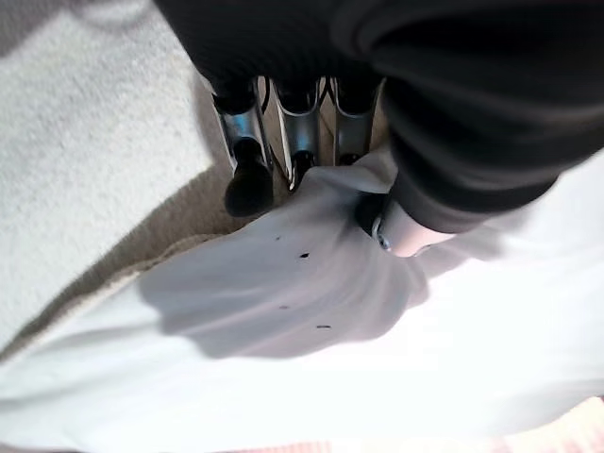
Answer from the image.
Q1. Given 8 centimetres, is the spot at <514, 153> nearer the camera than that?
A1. Yes.

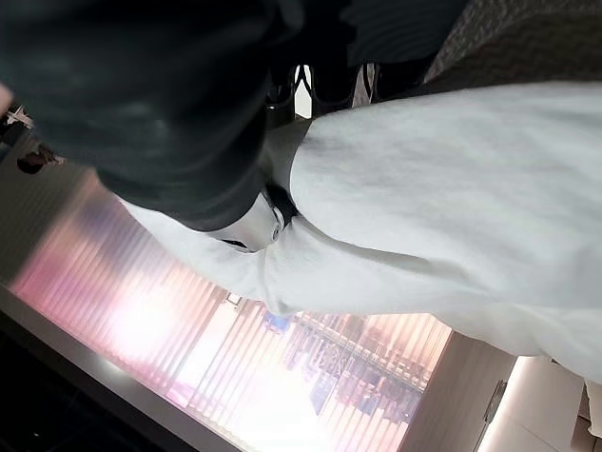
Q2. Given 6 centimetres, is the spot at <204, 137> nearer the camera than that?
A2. No.

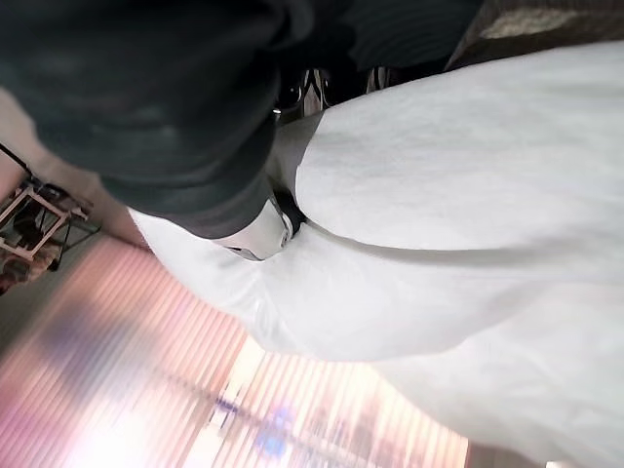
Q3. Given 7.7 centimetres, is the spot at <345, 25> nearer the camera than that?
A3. No.

